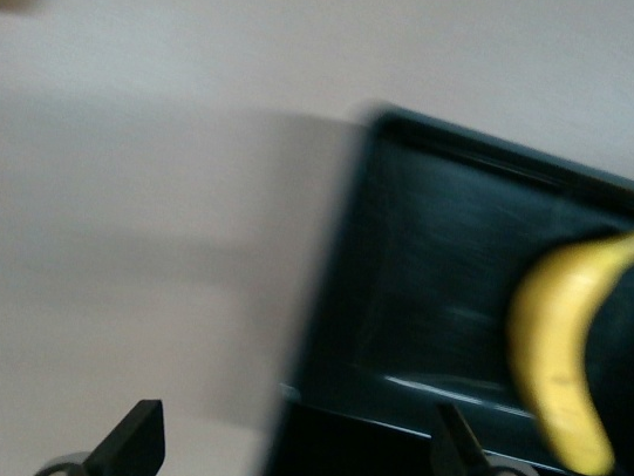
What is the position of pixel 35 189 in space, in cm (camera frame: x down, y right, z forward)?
(-3.4, -19.9, 32.5)

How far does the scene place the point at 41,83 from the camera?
0.306m

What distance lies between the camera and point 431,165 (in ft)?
0.999

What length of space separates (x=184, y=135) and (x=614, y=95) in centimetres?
28.1

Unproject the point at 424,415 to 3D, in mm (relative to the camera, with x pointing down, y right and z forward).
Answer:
(142, 86, 356)

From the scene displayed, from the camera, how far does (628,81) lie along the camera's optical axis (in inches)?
11.21

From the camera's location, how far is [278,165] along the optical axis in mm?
311

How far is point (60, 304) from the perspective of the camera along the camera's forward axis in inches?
13.68

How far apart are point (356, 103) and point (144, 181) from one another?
0.155 m

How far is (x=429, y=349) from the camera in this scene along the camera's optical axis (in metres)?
0.340

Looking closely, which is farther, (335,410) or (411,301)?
(335,410)

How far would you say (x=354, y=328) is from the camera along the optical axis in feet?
1.112

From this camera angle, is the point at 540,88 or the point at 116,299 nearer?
the point at 540,88

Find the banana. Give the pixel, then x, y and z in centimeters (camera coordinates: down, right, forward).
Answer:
(563, 367), at (8.9, 16.8, 30.2)

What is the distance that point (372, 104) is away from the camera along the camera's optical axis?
0.297 metres

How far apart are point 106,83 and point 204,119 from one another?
6.8 cm

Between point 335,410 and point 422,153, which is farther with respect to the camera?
point 335,410

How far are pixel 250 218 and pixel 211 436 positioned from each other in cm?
19.0
